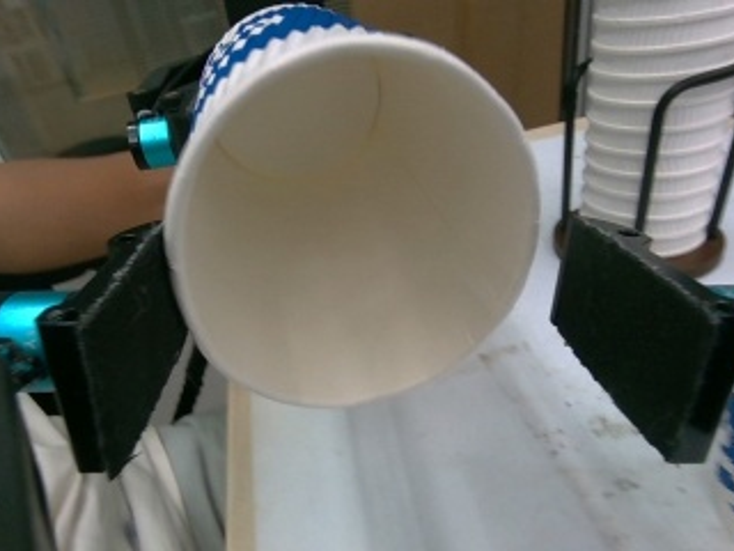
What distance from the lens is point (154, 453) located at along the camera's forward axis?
0.354 metres

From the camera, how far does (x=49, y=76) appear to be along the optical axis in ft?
5.709

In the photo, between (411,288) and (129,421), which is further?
(411,288)

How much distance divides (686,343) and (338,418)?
0.219 meters

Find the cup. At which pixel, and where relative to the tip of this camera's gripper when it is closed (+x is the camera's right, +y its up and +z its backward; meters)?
[352,219], offset (-0.006, 0.024, -0.047)

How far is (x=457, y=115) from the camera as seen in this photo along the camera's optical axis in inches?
4.61

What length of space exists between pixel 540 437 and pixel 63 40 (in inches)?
81.54

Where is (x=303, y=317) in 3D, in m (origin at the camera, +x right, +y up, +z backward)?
(-0.017, -0.011, -0.129)

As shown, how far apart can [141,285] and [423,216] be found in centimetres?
8.3

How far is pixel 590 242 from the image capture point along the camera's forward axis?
0.099 meters

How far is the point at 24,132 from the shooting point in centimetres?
182.1

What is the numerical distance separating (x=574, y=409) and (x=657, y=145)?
6.10 inches

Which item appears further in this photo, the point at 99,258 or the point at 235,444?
the point at 99,258

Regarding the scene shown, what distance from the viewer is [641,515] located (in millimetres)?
209

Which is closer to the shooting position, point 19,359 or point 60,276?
point 19,359

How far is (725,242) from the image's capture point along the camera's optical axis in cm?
34.8

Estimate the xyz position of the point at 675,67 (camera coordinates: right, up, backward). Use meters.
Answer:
(0.165, 0.112, -0.278)

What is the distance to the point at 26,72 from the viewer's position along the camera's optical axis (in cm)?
172.2
